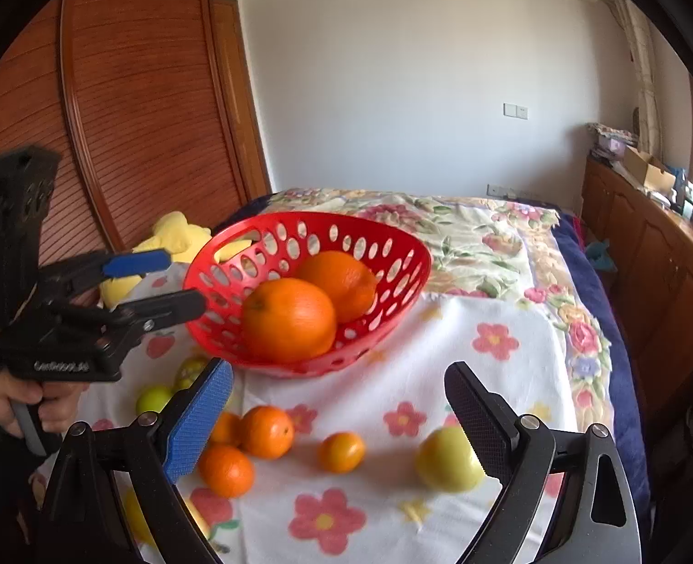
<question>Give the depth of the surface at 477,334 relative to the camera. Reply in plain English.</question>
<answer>From where the picture was taken, the surface at 477,334 is about 11.1 in away.</answer>
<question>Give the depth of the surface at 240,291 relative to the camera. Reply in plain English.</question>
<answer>From where the picture was taken, the surface at 240,291 is about 12.3 in away.</answer>
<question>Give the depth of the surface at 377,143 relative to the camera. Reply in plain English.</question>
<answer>From where the picture was taken, the surface at 377,143 is about 72.5 in away.</answer>
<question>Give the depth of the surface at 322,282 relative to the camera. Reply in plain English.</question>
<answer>From where the picture was taken, the surface at 322,282 is about 10.6 in away.</answer>
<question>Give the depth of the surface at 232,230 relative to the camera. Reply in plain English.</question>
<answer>From where the picture was taken, the surface at 232,230 is about 12.4 in away.</answer>
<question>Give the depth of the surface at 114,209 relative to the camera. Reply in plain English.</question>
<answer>From where the picture was taken, the surface at 114,209 is about 25.9 in away.</answer>
